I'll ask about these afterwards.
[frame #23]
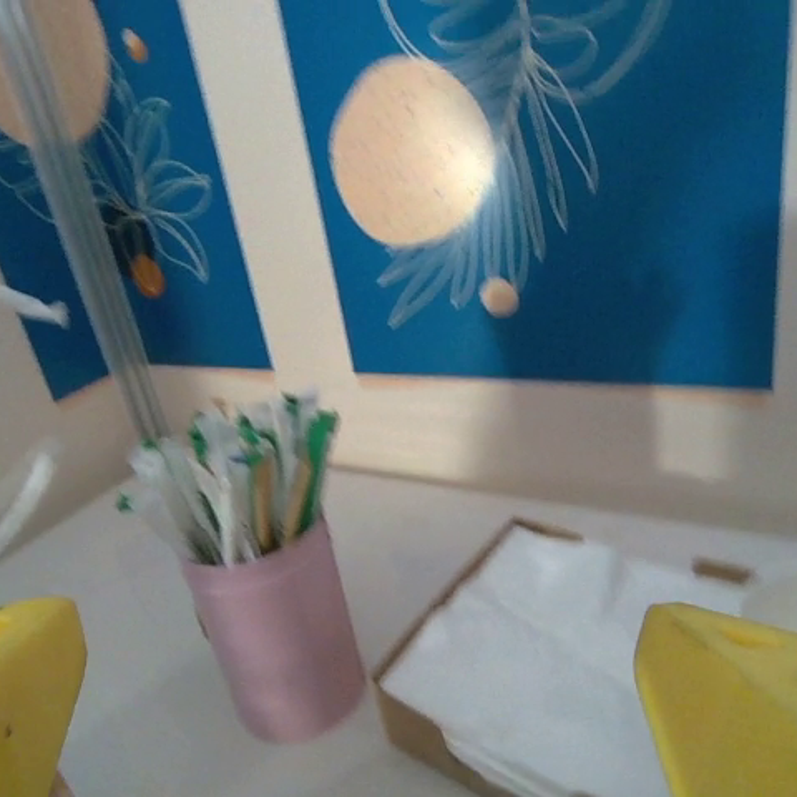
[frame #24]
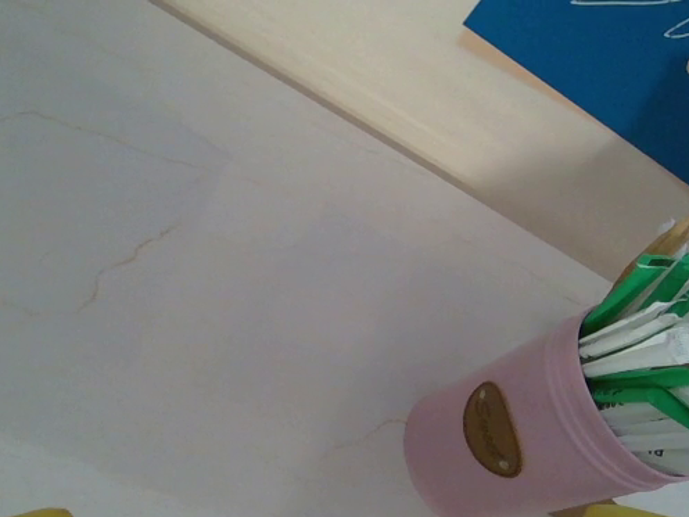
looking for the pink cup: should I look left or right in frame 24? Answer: right
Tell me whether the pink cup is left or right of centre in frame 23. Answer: left
